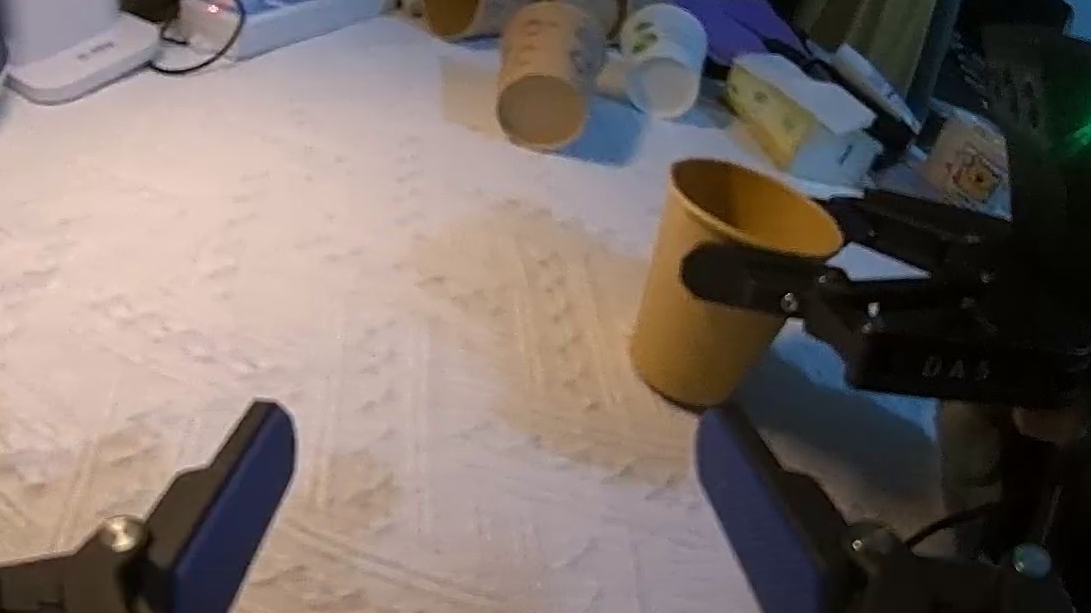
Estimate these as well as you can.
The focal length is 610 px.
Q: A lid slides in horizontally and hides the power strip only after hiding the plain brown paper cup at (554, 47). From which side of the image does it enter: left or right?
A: Right.
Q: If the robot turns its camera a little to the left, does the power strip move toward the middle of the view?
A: Yes.
